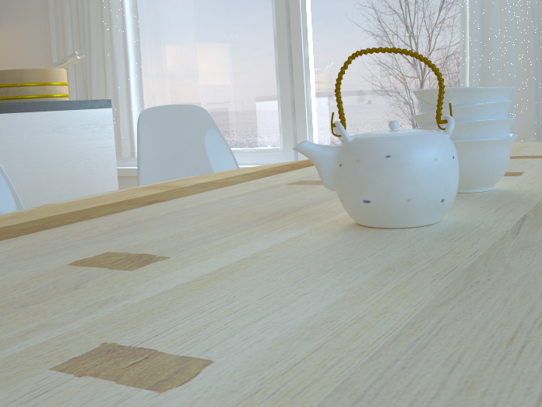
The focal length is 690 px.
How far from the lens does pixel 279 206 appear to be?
1034 mm

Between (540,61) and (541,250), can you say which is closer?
(541,250)

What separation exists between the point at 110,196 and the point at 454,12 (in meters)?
2.50

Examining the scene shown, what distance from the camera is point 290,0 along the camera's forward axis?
367 centimetres

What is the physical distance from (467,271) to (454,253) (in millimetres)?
73

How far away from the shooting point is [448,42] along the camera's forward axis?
131 inches

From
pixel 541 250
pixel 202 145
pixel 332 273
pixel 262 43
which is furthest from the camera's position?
pixel 262 43

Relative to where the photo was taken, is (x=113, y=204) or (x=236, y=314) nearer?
(x=236, y=314)

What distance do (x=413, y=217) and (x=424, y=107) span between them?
0.33m

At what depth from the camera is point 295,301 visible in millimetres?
534

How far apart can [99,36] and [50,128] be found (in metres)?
1.67

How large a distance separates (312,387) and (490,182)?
2.46 ft

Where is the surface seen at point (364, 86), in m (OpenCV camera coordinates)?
(0.49, -0.61, 3.58)

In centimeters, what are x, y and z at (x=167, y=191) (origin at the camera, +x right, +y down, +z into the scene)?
(-20, -2, 131)

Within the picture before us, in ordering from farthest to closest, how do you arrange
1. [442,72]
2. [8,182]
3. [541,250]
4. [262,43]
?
1. [262,43]
2. [442,72]
3. [8,182]
4. [541,250]

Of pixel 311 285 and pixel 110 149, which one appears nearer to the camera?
pixel 311 285

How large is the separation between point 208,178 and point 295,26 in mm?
2358

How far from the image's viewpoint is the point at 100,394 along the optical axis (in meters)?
0.38

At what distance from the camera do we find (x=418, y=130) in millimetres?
811

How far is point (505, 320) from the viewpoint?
1.53 feet

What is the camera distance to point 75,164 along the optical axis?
111 inches

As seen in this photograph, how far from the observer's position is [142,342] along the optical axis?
46 cm

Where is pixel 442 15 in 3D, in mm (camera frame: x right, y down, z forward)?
(831, -907, 3327)
